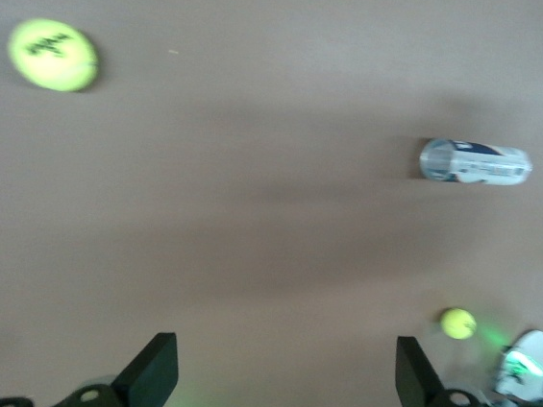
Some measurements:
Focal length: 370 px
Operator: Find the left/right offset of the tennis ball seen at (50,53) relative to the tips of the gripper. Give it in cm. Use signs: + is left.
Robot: 24.6
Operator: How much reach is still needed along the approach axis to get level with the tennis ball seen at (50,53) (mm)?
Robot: 217
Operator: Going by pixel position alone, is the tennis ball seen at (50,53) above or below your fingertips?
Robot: above
